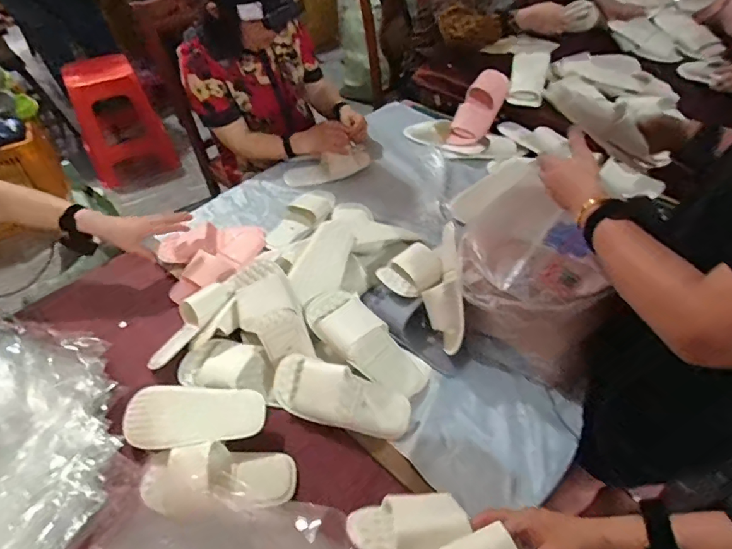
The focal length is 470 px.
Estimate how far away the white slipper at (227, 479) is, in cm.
69.8
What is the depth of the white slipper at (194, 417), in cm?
76.0
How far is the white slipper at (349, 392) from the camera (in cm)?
78.4
